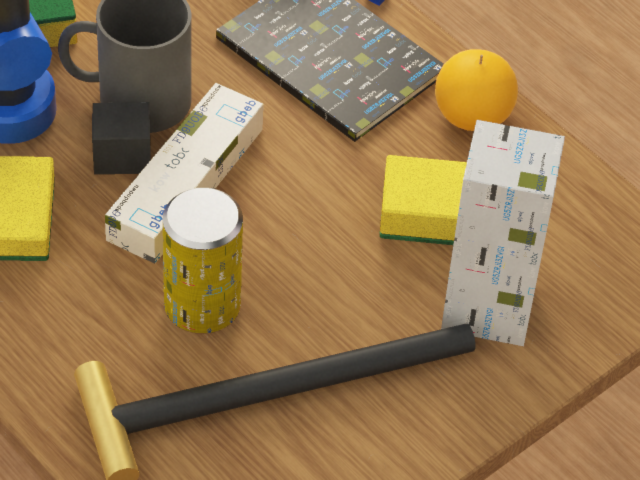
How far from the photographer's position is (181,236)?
172.6 cm

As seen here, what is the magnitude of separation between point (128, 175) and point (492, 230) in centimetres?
38.0

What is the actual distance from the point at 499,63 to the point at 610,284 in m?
0.232

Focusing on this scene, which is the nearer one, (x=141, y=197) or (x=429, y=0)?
(x=141, y=197)

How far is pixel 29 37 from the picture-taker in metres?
1.857

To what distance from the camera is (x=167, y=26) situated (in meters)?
1.962

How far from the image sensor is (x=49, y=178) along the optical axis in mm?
1879

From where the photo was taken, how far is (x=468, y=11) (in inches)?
118.42

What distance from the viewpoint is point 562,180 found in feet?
6.386

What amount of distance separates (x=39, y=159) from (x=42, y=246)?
92mm

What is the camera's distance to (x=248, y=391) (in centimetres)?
175.3

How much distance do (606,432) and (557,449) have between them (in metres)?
0.067

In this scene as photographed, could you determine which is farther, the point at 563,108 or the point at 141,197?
the point at 563,108

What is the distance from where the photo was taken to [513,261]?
5.710 ft

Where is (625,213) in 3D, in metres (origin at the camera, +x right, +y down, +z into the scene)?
(0.276, -0.024, 1.925)

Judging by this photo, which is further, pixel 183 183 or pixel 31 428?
pixel 183 183

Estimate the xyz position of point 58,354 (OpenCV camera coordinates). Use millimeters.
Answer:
(-221, 97, 1796)
